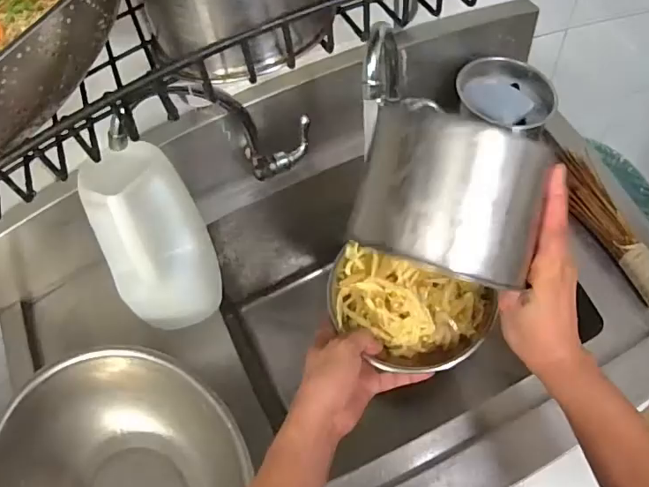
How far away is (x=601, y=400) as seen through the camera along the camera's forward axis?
1.289 ft

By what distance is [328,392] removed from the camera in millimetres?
473

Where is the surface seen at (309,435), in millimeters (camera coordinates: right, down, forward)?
(-14, 168, 454)

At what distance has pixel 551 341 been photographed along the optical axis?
41.7 cm

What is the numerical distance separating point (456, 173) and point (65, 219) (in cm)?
54.2

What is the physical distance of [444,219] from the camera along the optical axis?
0.412 m

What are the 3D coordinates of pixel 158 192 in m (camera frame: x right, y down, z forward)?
(-0.183, -0.060, 0.578)

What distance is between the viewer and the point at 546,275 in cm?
42.0

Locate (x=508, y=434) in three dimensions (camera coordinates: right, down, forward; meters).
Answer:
(0.236, 0.240, 0.632)

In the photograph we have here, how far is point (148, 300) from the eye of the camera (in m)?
0.603

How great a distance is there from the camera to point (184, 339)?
2.395 feet

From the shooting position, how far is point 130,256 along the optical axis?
1.871 feet

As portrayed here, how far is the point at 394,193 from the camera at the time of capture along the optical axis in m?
0.416
